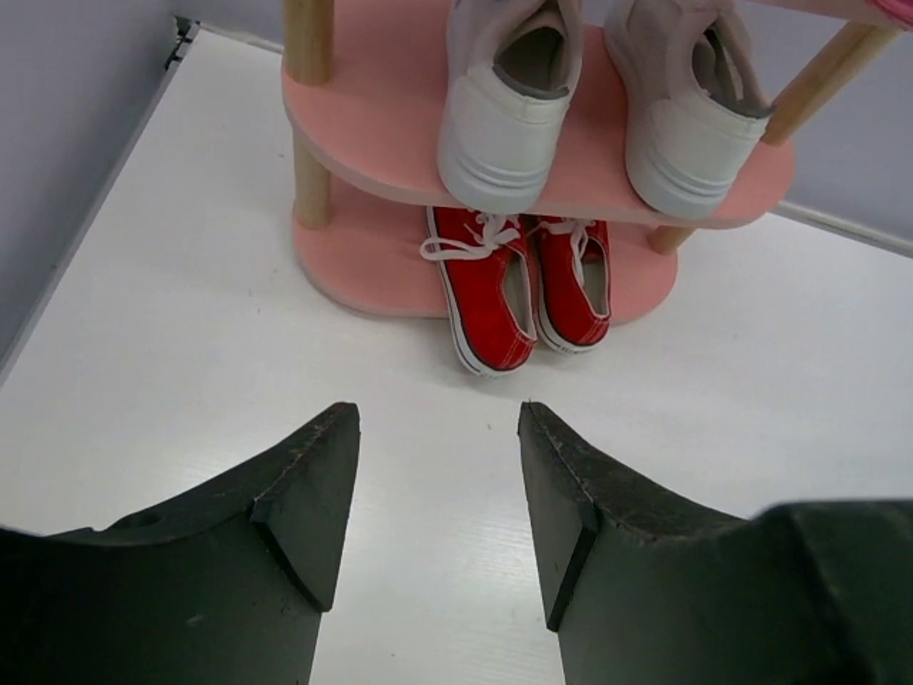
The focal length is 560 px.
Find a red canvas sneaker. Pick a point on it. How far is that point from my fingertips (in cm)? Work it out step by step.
Where the fingertips would meet: at (438, 411), depth ~ 14.9 cm
Red canvas sneaker: at (480, 250), depth ~ 47.6 cm
Ahead = object depth - fingertip depth = 47.6 - 14.9 = 32.7 cm
Right of the fingertips ~ 2.2 cm
Down from the fingertips ~ -10.1 cm
Total distance = sqrt(ahead**2 + right**2 + down**2) = sqrt(32.7**2 + 2.2**2 + (-10.1)**2) = 34.3 cm
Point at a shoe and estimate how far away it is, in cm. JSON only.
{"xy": [515, 50], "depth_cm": 32.6}
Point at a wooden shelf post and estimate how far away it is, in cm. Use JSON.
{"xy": [308, 199], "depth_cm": 46.5}
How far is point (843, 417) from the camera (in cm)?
59.9
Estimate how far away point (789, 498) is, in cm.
54.5
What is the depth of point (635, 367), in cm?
56.3
